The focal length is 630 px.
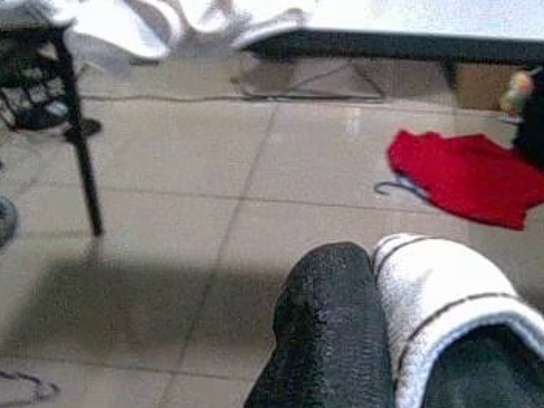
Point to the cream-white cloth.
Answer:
(444, 284)

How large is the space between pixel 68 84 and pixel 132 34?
84.4 cm

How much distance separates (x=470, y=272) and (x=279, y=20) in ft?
1.393

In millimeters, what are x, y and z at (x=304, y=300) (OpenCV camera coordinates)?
(4, 12, 76)

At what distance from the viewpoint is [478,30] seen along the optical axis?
474 millimetres

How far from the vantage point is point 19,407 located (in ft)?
3.541

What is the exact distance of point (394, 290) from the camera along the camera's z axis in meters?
0.081

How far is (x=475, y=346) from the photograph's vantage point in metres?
0.067

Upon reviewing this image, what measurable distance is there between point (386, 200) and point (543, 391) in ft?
4.873

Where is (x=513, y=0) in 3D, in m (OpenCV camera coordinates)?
(0.209, -0.175, 0.538)

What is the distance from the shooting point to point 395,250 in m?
0.096

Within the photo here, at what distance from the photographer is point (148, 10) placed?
478 millimetres

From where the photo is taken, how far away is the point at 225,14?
0.467m

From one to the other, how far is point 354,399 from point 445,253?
3.2 centimetres

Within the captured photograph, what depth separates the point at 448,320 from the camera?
6.6 cm
